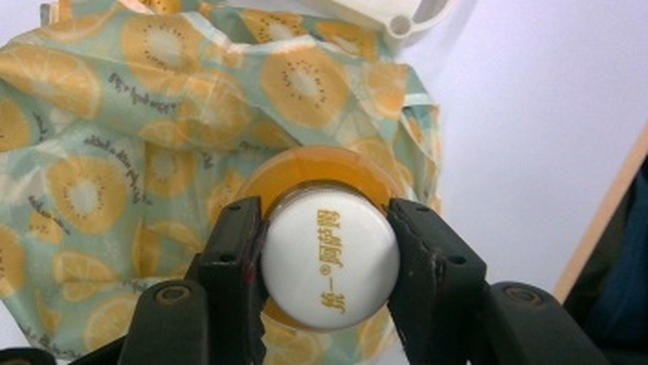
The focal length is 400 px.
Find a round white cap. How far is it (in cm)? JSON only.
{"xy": [329, 254], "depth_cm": 9.2}
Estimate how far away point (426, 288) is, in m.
0.079
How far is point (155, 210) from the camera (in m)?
0.281
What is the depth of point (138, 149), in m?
0.246
